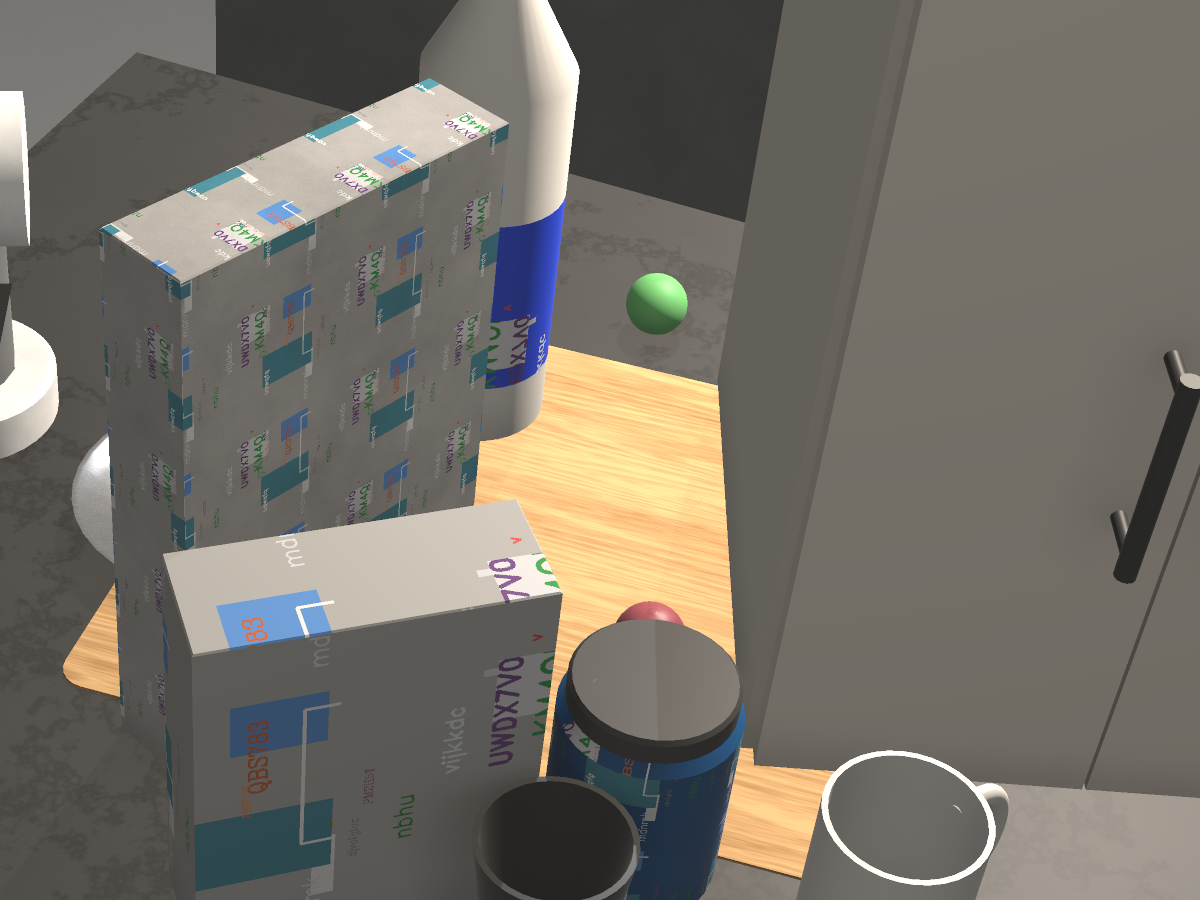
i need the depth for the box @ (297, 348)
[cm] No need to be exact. 99
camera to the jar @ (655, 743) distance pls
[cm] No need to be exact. 99
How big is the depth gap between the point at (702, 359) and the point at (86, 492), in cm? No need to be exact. 19
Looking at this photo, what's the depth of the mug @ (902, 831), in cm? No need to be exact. 106
